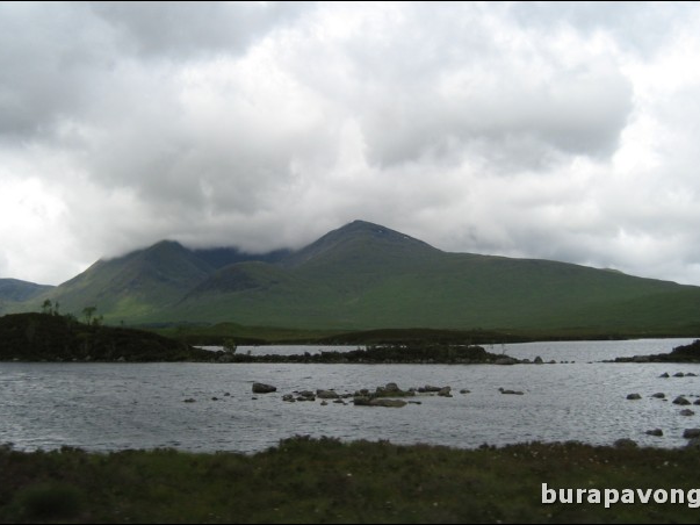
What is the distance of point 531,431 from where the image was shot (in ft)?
181

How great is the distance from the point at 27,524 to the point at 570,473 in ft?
84.5

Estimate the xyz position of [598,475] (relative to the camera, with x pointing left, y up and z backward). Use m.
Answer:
(-12.85, -11.05, -31.63)

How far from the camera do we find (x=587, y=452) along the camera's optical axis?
37.1 meters

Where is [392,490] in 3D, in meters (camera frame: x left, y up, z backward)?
(-2.01, -10.80, -28.50)

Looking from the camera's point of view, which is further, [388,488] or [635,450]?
[635,450]

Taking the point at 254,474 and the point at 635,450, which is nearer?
the point at 254,474

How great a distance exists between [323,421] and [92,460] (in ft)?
108

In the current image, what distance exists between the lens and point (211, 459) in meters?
33.6

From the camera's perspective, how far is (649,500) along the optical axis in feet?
92.1

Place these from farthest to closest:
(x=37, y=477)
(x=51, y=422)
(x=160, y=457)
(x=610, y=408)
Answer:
(x=610, y=408), (x=51, y=422), (x=160, y=457), (x=37, y=477)

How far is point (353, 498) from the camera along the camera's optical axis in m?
27.4

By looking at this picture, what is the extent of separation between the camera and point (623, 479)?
30.9 metres

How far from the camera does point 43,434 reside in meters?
52.6

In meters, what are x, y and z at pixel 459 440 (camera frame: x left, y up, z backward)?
(-8.98, -14.76, -50.05)

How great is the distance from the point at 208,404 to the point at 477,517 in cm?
5841

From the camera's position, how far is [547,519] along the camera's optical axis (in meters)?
24.7

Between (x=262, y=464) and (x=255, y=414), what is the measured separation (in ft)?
119

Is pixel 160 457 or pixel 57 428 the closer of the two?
pixel 160 457

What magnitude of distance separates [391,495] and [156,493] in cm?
1087

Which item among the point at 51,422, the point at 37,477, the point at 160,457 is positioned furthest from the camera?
the point at 51,422

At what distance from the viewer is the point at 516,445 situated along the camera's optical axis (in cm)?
4077

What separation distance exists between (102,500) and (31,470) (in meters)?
4.40
